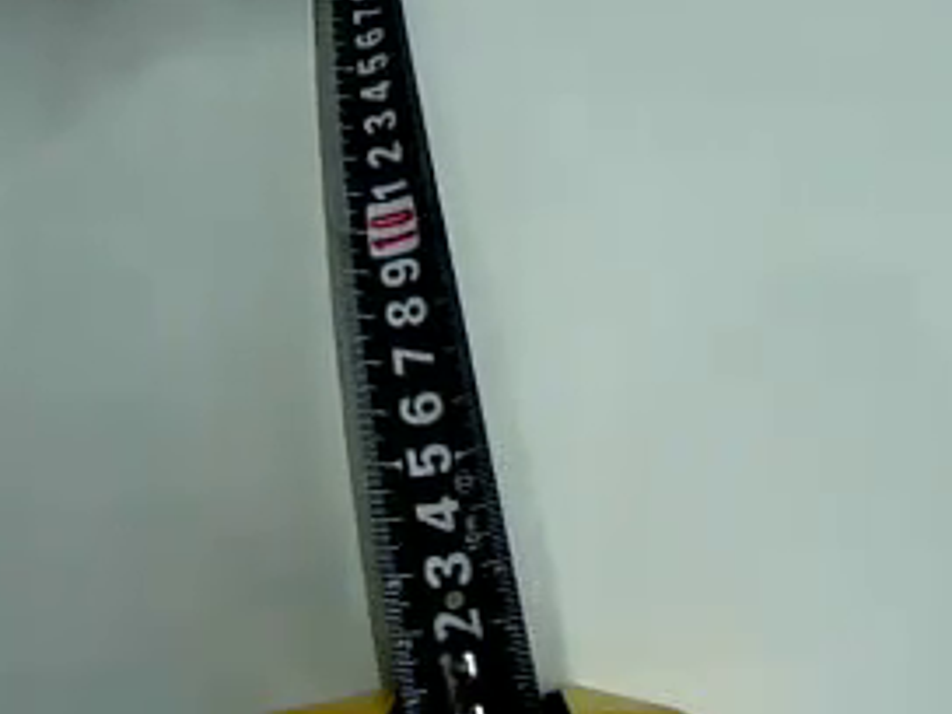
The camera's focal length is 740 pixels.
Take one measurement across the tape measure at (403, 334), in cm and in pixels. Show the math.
Real size ≈ 2.3 cm
Opposite edges: (345, 345), (462, 323)
Apparent size = sqrt((462 - 345)^2 + (345 - 323)^2) = 119 px
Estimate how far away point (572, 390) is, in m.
0.15
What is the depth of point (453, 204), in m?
0.17
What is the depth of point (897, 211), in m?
0.16
